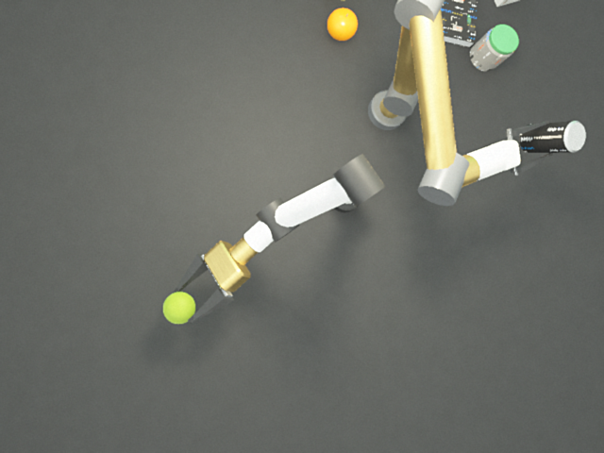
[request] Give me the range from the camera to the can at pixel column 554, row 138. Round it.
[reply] 1.03 m.
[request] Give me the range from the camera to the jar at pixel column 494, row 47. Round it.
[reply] 1.27 m.
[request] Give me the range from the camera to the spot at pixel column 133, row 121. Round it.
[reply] 1.14 m.
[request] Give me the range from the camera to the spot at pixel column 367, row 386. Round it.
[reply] 1.15 m.
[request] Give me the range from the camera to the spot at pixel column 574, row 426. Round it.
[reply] 1.25 m.
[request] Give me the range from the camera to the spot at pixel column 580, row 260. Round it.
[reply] 1.33 m.
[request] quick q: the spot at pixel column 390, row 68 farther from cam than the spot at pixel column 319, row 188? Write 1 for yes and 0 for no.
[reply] 1
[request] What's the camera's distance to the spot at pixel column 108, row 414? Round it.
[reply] 1.03 m.
